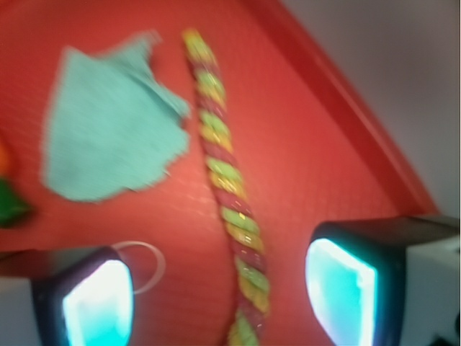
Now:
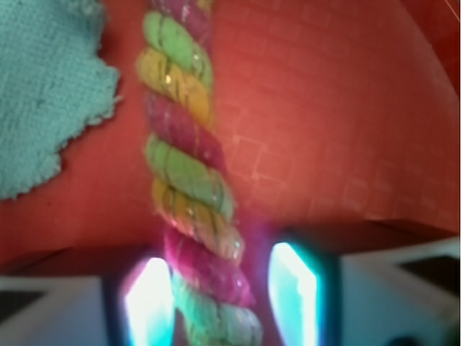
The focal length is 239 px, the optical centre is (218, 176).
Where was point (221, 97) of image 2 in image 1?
[231, 141]
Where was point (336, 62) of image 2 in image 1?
[277, 122]
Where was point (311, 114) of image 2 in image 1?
[269, 144]
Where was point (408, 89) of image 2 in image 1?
[310, 129]
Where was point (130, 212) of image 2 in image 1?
[199, 190]
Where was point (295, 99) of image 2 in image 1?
[262, 139]
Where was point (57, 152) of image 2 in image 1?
[165, 168]
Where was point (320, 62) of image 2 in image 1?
[270, 122]
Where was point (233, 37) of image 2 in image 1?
[233, 115]
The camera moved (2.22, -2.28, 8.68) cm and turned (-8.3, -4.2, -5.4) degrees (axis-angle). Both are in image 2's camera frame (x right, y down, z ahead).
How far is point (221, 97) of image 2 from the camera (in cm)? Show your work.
Match in image 1: (231, 141)
Lens distortion: small
Corrected for the turn = (231, 141) rotated by (8.3, 4.2, 5.4) degrees = (254, 107)
Disparity in x = 254 - 221 = 33 px
Pixels from centre = 254 - 218 = 36 px
Depth = (focal length * move right - pixels from centre * move ahead) / disparity = (239 * 2.22 - 36 * 8.68) / 33 = (530.58 - 312.48) / 33 = 218.1 / 33 = 6.6 cm
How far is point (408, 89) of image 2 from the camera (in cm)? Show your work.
Match in image 1: (310, 129)
Lens distortion: too large to triangulate
Depth by eye ~ 6.7 cm
